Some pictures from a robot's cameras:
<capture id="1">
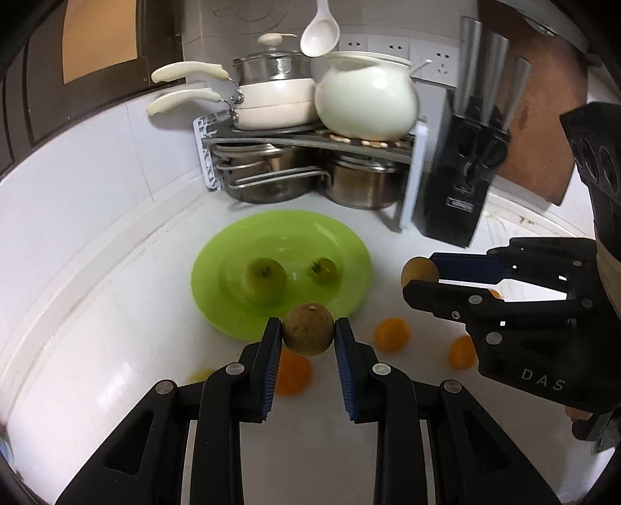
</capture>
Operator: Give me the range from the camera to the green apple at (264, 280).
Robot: 22.8 centimeters.
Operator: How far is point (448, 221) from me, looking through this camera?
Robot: Roughly 31.4 centimeters from the viewpoint.
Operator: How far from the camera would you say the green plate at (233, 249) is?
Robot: 32.2 centimeters from the camera.
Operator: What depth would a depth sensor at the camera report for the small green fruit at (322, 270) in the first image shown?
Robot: I'd estimate 26.2 centimeters.
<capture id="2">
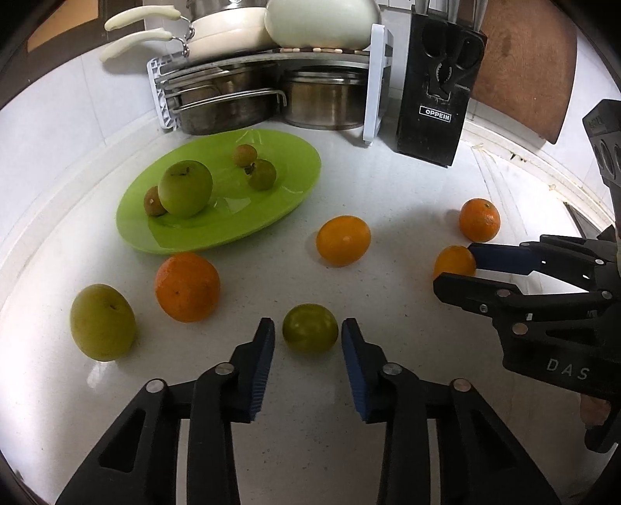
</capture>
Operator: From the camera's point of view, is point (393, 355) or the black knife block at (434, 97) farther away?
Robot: The farther one is the black knife block at (434, 97).
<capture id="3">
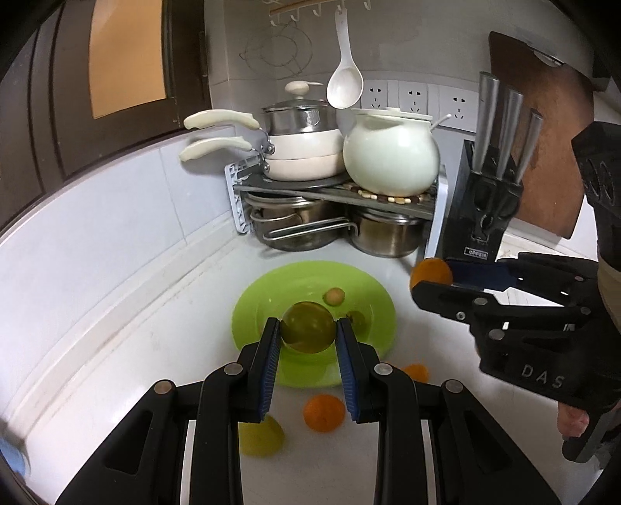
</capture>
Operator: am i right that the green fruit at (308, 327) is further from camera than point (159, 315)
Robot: no
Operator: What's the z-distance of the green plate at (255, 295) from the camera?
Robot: Looks like 35.2 centimeters.
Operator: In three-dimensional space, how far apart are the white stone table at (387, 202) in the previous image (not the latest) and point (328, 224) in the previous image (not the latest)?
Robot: They're about 9.1 centimeters apart.
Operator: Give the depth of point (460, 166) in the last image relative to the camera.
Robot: Point (460, 166) in the last image sits about 31.5 centimeters away.
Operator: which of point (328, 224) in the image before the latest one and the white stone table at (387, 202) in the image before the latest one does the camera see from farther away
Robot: the white stone table at (387, 202) in the image before the latest one
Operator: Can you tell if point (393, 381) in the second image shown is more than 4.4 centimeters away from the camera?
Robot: yes
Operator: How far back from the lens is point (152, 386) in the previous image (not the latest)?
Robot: The depth is 6.1 centimeters.
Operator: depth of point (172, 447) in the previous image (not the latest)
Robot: Around 4.7 centimeters.
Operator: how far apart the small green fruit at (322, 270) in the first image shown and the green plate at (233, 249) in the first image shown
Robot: ~13.7 centimeters
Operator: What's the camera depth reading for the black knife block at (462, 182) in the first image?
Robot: Looks like 27.4 centimeters.
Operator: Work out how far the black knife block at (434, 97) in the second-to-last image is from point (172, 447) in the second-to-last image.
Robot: It's about 36.3 centimeters.
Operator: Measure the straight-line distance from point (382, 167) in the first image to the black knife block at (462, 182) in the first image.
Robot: The distance is about 12.5 centimeters.
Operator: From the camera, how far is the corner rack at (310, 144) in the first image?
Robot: Close to 31.1 centimeters.
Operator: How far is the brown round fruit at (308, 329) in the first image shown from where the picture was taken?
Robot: I'd say 11.0 centimeters.
